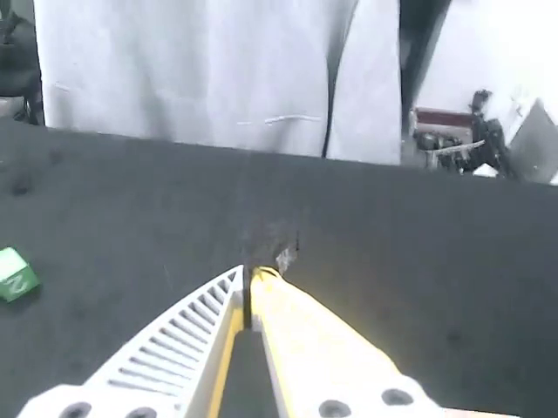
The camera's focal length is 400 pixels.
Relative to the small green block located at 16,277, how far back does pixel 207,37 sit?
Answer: ~25.3 cm.
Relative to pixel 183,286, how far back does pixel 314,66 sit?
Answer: ~26.1 cm.
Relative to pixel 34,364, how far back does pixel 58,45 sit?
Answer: ~31.3 cm.
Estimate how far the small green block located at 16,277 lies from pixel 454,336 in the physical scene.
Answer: ~40.2 cm.
